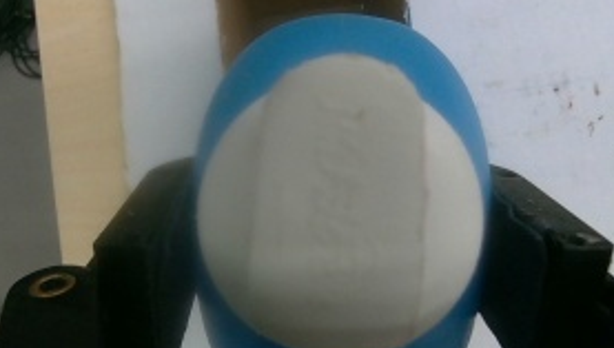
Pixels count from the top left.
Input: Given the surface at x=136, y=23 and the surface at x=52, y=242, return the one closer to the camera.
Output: the surface at x=136, y=23
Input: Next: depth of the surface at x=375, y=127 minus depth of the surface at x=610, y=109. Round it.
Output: -33 cm
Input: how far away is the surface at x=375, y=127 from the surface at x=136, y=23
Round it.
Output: 42 cm
